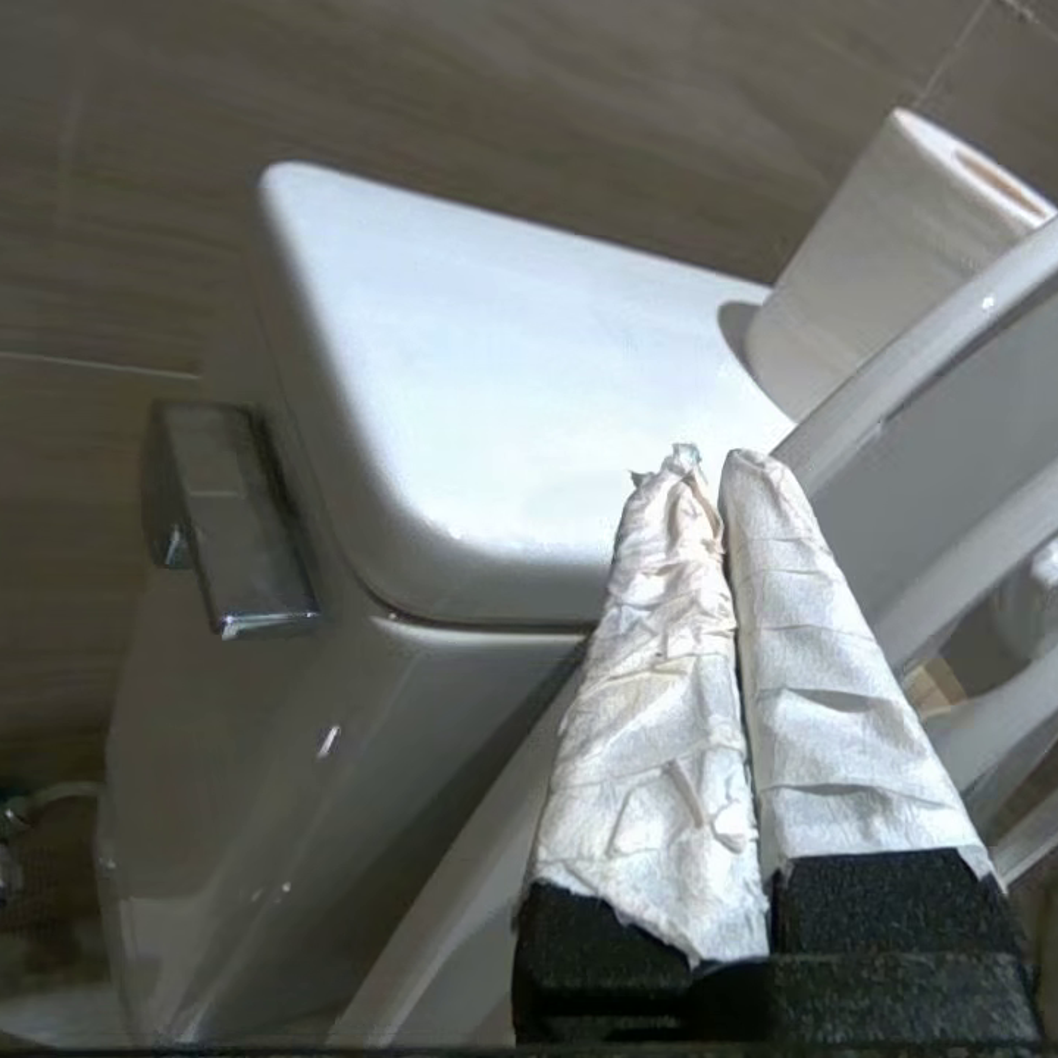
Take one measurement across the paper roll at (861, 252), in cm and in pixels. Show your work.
Physical span ≈ 11.3 cm
Edges: (742, 349), (983, 154)
Span in pixels = √((983 − 742)² + (349 − 154)²) = 310 px
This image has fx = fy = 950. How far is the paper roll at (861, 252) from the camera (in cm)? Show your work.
Distance from the camera = focal length × physical span ÷ span in pixels = 950 × 11.3 ÷ 310 = 34.6 cm
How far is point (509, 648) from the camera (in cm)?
25.5
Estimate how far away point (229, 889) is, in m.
0.31
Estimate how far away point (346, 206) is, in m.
0.31
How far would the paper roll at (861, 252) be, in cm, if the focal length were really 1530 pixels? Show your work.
Distance from the camera = focal length × physical span ÷ span in pixels = 1530 × 11.3 ÷ 310 = 55.8 cm
